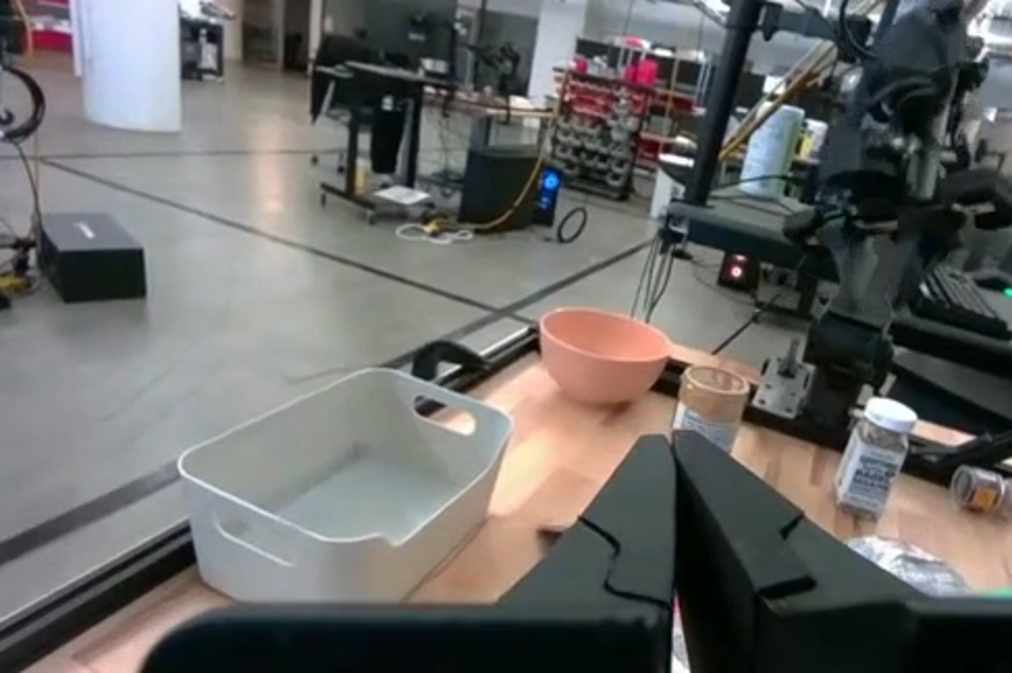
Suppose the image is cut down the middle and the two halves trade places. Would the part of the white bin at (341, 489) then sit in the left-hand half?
no
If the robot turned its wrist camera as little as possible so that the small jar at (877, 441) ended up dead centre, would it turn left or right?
right
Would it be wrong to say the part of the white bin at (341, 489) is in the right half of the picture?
yes
